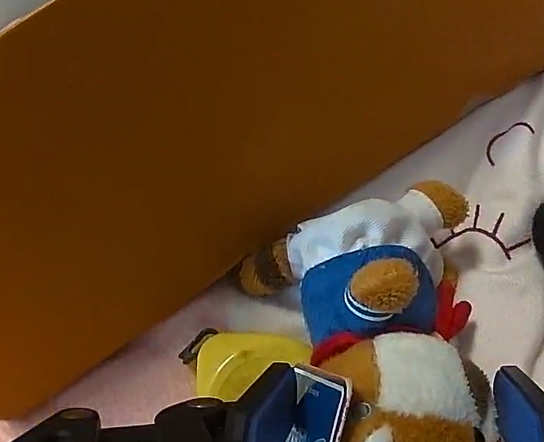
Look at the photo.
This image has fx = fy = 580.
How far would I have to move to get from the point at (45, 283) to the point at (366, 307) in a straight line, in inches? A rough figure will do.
4 in
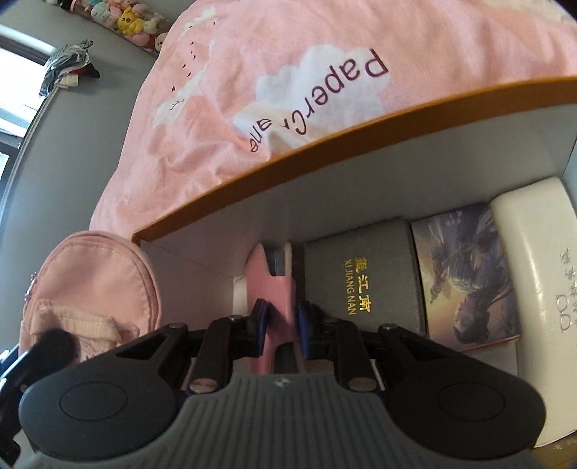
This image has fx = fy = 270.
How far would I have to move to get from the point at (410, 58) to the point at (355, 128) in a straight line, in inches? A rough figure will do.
5 in
